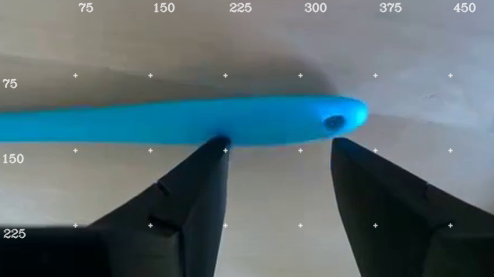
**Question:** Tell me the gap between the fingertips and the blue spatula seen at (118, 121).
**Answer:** 2.0 inches away.

